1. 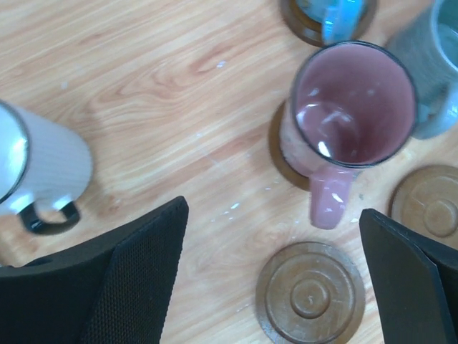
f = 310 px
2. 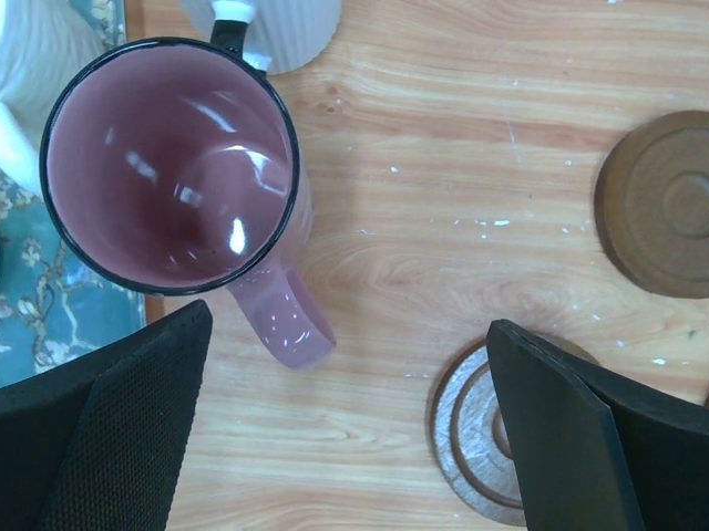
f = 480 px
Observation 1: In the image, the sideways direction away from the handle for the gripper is left.
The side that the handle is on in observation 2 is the left.
